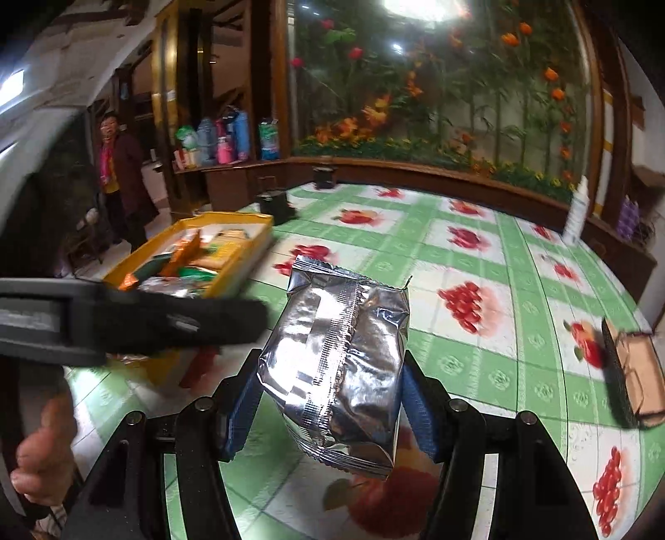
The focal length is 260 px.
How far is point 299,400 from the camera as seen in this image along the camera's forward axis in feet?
0.29

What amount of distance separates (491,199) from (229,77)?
86.33 inches

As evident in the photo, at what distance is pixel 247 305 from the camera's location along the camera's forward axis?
0.10 m

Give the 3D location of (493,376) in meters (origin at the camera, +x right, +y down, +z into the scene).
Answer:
(0.146, 0.079, 0.180)

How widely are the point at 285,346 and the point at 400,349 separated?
0.163 feet

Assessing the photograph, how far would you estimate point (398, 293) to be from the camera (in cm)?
12.2

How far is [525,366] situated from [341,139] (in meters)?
1.43

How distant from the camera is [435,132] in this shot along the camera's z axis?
1070 mm

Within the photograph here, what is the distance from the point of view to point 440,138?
1.08m

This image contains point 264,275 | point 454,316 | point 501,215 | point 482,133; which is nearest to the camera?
point 454,316

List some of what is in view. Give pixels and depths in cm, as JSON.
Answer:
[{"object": "tabletop", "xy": [478, 258], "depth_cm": 34.8}]

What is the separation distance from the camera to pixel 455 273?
31.1 centimetres

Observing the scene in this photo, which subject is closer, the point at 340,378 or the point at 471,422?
the point at 471,422

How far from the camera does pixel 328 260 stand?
1.134ft

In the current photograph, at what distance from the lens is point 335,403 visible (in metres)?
0.09

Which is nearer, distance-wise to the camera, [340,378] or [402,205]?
[340,378]

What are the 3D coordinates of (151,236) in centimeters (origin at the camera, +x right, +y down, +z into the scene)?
(-214.7, -60.4, 251.0)

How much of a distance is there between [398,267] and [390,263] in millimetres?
14
